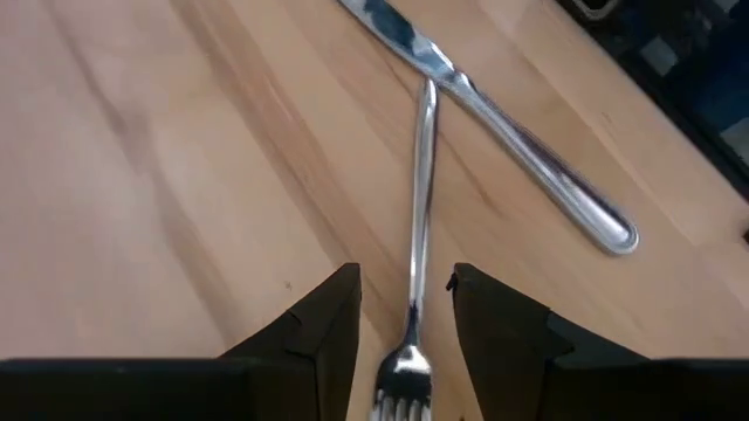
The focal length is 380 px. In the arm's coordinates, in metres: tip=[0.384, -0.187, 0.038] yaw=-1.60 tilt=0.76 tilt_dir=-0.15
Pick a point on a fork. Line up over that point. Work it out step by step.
Fork: at (404, 373)
Going straight down, the gripper lands at: (392, 304)
Offset right in the image: about 0.004 m
Offset up in the image: about -0.025 m
Image right, in the arm's axes = (cos(yaw), sin(yaw)) = (cos(-1.60), sin(-1.60)) = (-0.029, -1.000)
Image up, in the arm's axes = (-sin(yaw), cos(yaw)) = (1.000, -0.029)
Move = offset right * image right + offset up * image up = 0.004 * (-0.029, -1.000) + (-0.025) * (1.000, -0.029) = (-0.025, -0.003) m
Goal = tip + move = (0.384, -0.187) + (-0.025, -0.003) = (0.359, -0.190) m
Distance to move = sqrt((-0.025)^2 + (-0.003)^2) = 0.025 m
Lined up already (within 0.02 m)? 0.025 >= 0.02, so no
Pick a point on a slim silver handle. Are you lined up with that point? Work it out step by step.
Slim silver handle: at (593, 214)
Going straight down, the gripper lands at: (392, 304)
Offset right in the image: about 0.092 m
Offset up in the image: about 0.041 m
Image right, in the arm's axes = (cos(yaw), sin(yaw)) = (cos(-1.60), sin(-1.60)) = (-0.029, -1.000)
Image up, in the arm's axes = (-sin(yaw), cos(yaw)) = (1.000, -0.029)
Move = offset right * image right + offset up * image up = 0.092 * (-0.029, -1.000) + 0.041 * (1.000, -0.029) = (0.038, -0.093) m
Goal = tip + move = (0.384, -0.187) + (0.038, -0.093) = (0.422, -0.280) m
Distance to move = sqrt(0.038^2 + (-0.093)^2) = 0.100 m
Lined up (within 0.02 m)? 0.100 >= 0.02, so no
